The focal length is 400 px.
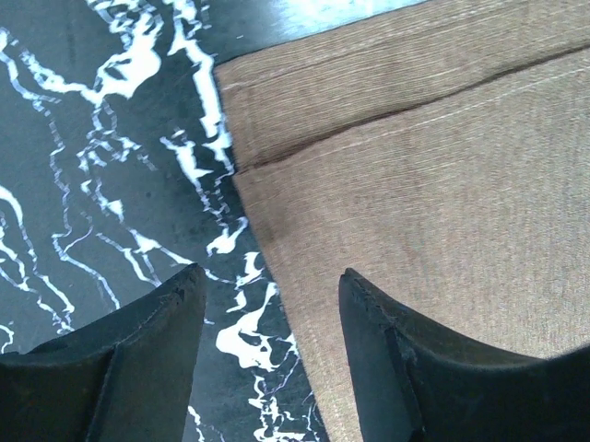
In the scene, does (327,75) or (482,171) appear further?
(482,171)

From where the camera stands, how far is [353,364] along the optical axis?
0.121 meters

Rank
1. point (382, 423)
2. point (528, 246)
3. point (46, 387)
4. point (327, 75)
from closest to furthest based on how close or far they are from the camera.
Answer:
point (46, 387)
point (382, 423)
point (327, 75)
point (528, 246)

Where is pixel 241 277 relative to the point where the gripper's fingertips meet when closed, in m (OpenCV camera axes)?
(-0.015, 0.007, 0.035)

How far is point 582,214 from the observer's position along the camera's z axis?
7.62 inches

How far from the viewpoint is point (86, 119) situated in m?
0.143

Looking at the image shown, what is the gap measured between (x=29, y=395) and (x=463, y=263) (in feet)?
0.622

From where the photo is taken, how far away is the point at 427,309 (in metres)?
0.209

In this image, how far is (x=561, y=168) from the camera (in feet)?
0.595

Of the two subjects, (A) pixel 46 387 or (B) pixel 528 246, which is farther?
(B) pixel 528 246

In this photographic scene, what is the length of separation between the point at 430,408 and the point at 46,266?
168mm

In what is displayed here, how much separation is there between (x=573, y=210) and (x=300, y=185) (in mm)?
131

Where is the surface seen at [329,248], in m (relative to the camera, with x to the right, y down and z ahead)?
(0.016, 0.013, 0.184)

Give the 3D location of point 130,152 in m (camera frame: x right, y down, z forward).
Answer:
(-0.063, -0.026, 0.151)

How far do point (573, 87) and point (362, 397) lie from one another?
0.148 m

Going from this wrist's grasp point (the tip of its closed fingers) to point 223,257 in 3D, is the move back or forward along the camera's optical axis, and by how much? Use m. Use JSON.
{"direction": "forward", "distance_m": 0.029}

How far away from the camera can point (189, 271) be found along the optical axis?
13.1 centimetres

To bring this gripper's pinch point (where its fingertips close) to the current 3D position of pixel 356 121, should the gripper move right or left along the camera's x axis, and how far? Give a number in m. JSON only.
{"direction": "right", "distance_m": 0.033}

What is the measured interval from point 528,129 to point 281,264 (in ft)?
0.392

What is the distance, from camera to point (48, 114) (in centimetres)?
14.0

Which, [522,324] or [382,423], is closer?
[382,423]

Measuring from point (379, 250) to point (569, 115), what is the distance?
96 mm

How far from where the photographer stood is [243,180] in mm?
162

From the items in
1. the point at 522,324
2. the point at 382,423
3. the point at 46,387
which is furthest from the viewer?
the point at 522,324

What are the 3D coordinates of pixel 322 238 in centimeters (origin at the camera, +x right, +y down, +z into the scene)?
(1.2, 0.8, 18.1)

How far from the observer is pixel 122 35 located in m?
0.132

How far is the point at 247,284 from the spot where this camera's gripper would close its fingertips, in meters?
0.041
